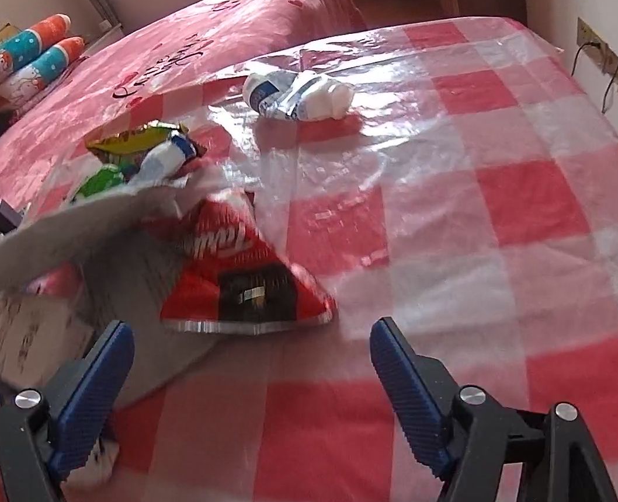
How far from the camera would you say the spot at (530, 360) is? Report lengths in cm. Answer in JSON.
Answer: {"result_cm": 12.5}
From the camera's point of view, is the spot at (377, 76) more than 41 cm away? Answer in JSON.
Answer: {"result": false}
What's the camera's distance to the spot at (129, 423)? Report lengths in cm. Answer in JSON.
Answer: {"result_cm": 15.9}
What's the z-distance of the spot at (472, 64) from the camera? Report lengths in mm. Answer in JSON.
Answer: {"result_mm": 250}
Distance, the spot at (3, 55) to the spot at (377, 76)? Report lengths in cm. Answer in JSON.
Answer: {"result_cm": 205.9}
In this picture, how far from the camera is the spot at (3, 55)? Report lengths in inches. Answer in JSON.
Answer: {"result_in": 45.8}
